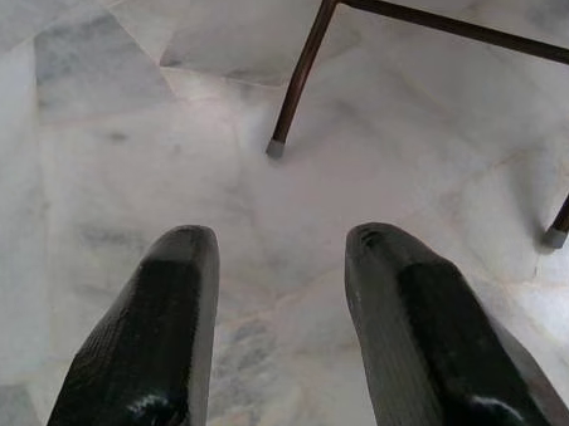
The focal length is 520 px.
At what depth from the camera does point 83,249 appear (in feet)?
2.470

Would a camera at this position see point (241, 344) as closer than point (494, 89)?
Yes

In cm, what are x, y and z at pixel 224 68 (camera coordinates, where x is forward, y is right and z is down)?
(85.2, -10.0, -24.1)

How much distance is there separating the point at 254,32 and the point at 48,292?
538 mm

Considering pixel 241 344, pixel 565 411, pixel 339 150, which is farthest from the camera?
pixel 339 150

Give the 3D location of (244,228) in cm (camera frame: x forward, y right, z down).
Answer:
(75.9, -5.9, 2.3)

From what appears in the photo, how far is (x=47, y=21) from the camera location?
0.884 meters

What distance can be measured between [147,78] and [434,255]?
0.841 m

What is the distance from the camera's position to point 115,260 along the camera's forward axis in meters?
0.745

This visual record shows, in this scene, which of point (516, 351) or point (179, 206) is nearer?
point (516, 351)

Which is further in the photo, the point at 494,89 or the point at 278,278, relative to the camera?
the point at 494,89

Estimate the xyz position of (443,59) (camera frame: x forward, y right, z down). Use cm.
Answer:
(86.8, 26.3, -25.4)

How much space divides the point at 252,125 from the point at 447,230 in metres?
0.335

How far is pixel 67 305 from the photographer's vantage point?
72.3 centimetres

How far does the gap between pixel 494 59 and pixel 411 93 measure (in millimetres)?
151

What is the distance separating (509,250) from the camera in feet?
2.434

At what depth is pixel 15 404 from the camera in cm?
68.0

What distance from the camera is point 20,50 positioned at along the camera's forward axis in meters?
0.867

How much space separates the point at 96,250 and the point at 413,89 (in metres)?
0.563

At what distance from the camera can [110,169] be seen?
0.797 metres

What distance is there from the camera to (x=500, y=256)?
739mm

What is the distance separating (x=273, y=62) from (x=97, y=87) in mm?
300

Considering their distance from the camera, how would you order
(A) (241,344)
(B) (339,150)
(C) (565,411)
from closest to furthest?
1. (C) (565,411)
2. (A) (241,344)
3. (B) (339,150)
